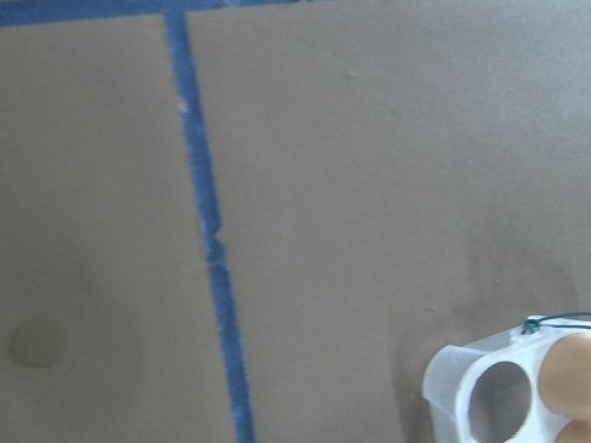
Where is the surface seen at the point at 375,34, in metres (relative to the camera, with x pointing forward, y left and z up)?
(0.284, -0.040, 0.092)

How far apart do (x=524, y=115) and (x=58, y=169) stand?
24.3 centimetres

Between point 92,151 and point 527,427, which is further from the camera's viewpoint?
point 527,427

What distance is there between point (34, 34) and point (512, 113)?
0.788 feet

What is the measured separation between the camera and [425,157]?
11.61 inches

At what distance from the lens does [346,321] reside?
279mm

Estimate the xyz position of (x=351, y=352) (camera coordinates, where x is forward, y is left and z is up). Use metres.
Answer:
(0.280, -0.028, -0.066)

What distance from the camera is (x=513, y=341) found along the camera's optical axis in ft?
0.941

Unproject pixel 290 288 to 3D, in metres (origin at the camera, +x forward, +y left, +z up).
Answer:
(0.269, 0.002, -0.032)

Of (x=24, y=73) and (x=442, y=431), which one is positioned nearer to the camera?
(x=24, y=73)

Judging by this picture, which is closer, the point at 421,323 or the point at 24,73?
the point at 24,73

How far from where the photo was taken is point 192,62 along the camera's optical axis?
25.2cm

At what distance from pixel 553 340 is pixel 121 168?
22.8cm

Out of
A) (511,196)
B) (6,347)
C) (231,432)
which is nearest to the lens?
(6,347)

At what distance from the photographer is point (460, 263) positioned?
11.95 inches

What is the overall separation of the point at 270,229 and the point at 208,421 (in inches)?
3.65

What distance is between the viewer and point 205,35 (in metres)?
0.255

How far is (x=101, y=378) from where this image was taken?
0.781 ft

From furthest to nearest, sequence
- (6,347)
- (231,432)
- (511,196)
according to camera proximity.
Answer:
(511,196) > (231,432) > (6,347)

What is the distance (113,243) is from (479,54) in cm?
21.2

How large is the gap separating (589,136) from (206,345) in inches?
9.87

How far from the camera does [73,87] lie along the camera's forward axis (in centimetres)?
23.5

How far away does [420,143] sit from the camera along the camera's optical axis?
11.57 inches
